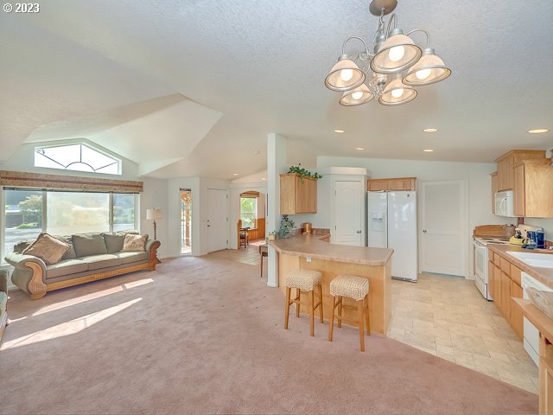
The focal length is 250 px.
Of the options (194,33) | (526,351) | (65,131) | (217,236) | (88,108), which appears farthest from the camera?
(217,236)

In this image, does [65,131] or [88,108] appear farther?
[65,131]

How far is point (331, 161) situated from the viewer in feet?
19.3

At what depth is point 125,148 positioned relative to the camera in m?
5.61

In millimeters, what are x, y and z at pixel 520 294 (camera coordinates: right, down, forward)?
(2501, 890, 2578)

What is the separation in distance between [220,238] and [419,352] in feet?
21.2

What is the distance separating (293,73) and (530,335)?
10.4ft

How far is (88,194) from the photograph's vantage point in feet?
18.8

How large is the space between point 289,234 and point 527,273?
2.95m

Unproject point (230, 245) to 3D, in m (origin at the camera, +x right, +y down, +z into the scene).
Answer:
(-1.54, 1.28, 8.39)

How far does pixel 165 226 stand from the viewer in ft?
23.6

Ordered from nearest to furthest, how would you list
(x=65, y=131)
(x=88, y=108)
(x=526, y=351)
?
(x=526, y=351)
(x=88, y=108)
(x=65, y=131)

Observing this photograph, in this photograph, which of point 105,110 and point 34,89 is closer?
point 34,89

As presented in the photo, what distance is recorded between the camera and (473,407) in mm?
1788

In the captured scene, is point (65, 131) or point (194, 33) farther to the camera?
point (65, 131)

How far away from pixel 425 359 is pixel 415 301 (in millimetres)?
1601

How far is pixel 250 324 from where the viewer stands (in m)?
3.06

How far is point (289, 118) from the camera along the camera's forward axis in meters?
3.26

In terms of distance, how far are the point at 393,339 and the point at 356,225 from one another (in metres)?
2.63

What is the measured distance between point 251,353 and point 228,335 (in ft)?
1.46

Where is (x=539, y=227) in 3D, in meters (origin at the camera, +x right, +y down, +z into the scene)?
(3.74, 0.29, 3.58)

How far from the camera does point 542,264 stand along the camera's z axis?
2768 mm

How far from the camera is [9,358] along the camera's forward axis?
7.90 ft
